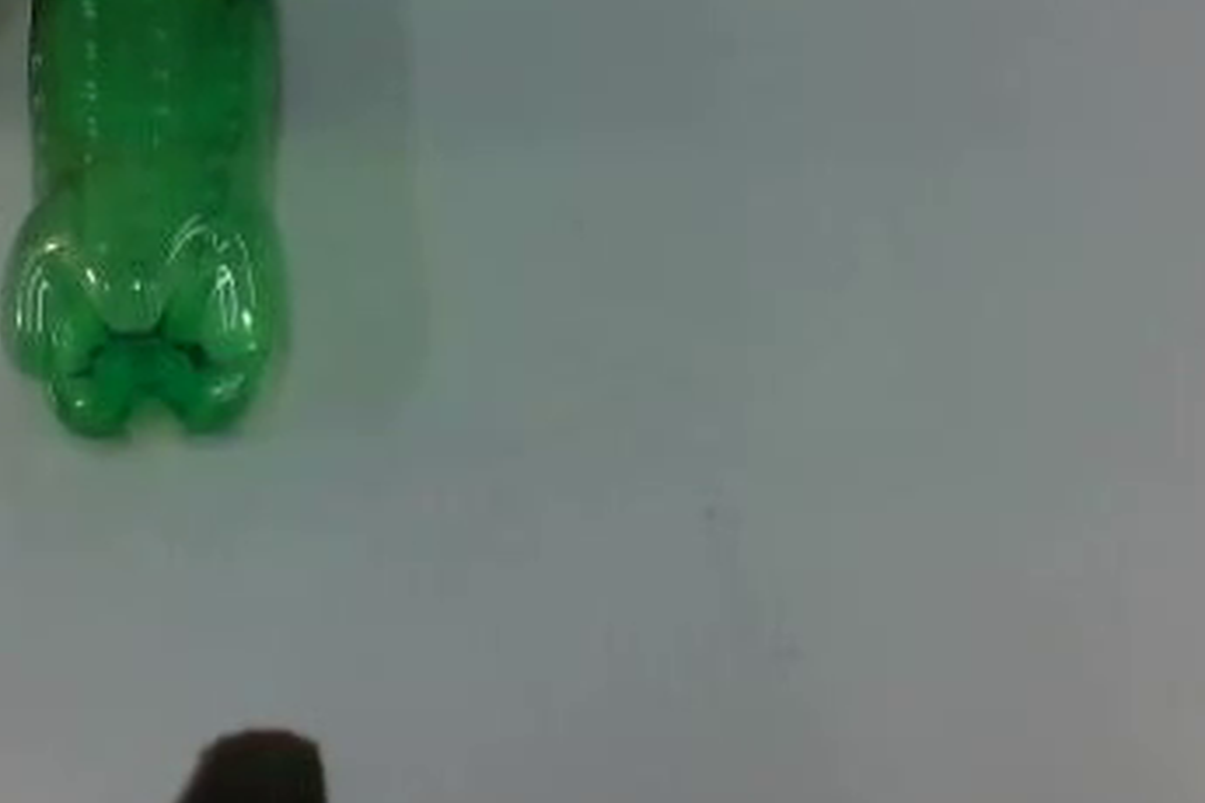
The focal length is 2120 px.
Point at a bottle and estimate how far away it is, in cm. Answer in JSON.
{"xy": [144, 295], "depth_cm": 44.8}
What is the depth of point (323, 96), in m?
0.548
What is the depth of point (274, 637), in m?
0.447
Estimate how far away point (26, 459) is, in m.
0.478
